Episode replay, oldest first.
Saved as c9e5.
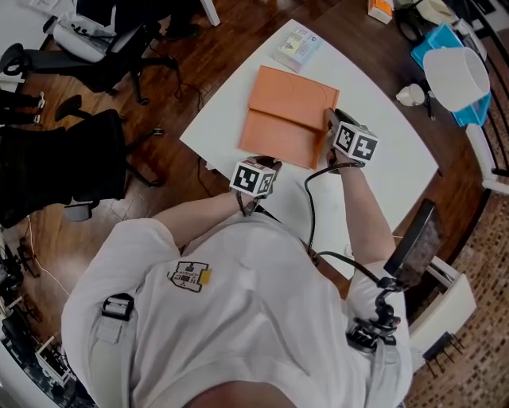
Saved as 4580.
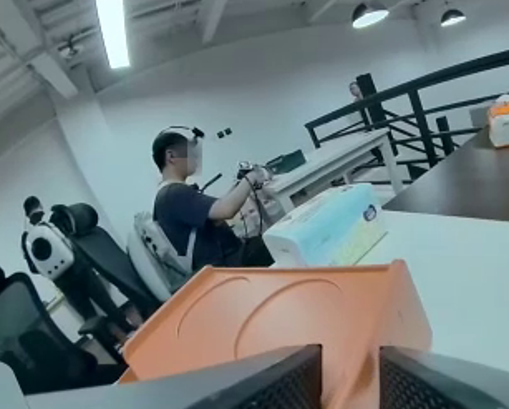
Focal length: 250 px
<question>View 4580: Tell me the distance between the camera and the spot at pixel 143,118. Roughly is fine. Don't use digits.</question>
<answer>three hundred fifty-six centimetres</answer>
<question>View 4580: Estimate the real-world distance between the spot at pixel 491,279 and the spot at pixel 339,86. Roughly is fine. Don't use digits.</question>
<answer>four hundred fifty-eight centimetres</answer>
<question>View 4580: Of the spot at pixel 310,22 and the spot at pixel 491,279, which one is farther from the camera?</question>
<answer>the spot at pixel 310,22</answer>
